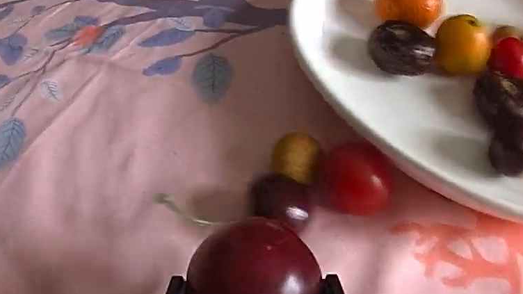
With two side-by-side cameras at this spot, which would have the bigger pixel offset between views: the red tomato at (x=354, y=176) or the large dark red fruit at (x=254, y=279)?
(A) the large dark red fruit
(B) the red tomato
A
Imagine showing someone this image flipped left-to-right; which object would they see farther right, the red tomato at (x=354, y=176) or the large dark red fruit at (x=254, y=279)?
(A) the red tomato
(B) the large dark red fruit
B
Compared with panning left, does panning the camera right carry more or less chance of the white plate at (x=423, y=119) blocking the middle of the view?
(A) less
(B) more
B
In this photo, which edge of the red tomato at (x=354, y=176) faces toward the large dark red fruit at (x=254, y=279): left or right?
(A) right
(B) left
B
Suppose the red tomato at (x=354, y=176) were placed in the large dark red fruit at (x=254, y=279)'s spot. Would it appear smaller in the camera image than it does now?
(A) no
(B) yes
A
